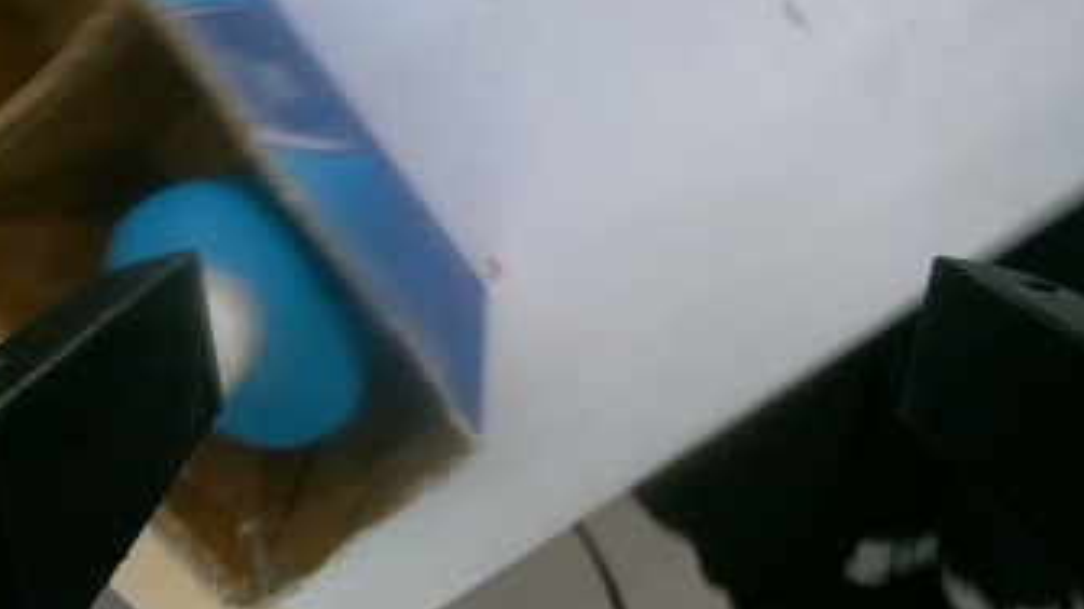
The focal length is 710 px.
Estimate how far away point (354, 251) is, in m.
0.194
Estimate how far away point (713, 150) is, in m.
0.343
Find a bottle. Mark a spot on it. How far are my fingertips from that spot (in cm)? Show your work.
Where the fingertips would meet: pixel (548, 299), depth ≈ 11.4 cm
Bottle: pixel (296, 351), depth ≈ 18.7 cm
Ahead = object depth - fingertip depth = 18.7 - 11.4 = 7.3 cm
Right of the fingertips ≈ -6.1 cm
Down from the fingertips ≈ 1.9 cm
Total distance = √(ahead² + right² + down²) = √(7.3² + (-6.1)² + 1.9²) = 9.7 cm
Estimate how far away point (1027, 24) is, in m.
0.331
